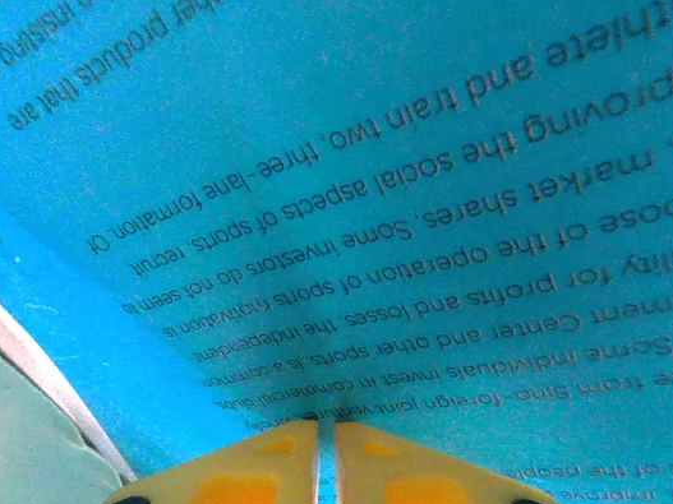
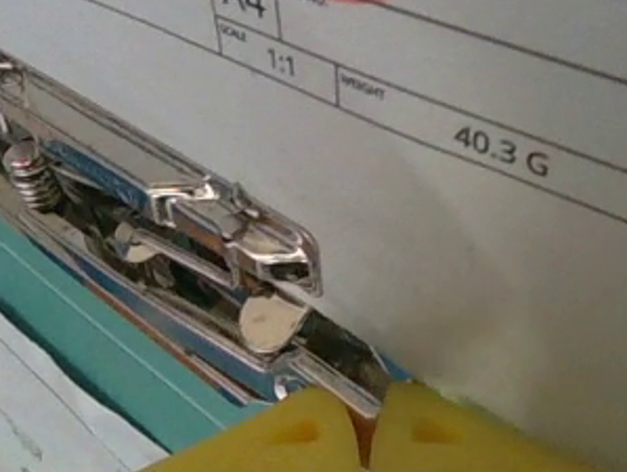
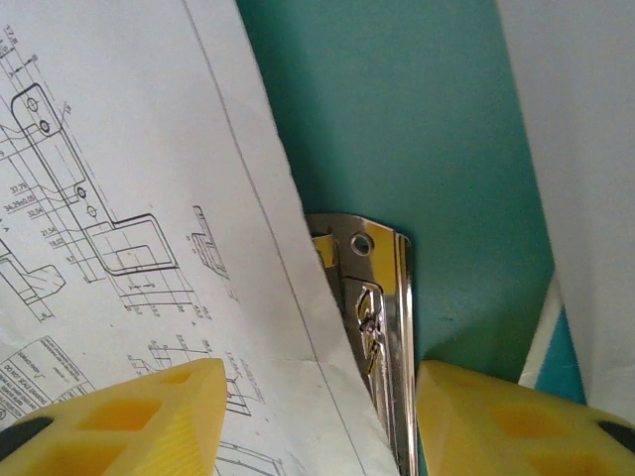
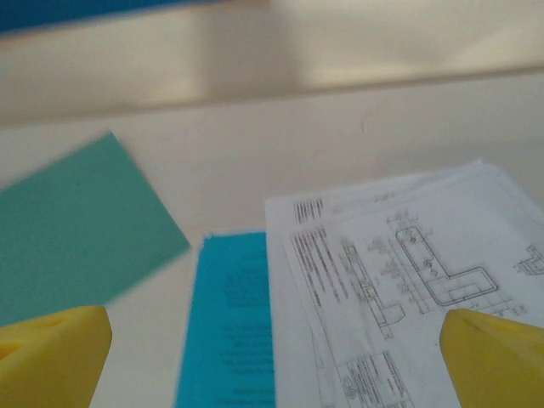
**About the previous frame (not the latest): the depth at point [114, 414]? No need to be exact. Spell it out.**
Seven centimetres

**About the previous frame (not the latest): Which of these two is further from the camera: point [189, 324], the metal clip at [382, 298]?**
Point [189, 324]

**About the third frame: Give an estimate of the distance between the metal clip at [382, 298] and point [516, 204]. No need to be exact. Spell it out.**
Three centimetres

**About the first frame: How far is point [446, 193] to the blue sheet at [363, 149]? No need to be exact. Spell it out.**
One centimetre

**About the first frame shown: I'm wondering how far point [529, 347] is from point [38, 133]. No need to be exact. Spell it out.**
Eight centimetres

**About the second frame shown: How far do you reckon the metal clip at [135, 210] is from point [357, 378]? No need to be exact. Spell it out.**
Four centimetres

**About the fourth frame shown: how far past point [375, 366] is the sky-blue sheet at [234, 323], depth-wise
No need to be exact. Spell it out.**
Four centimetres

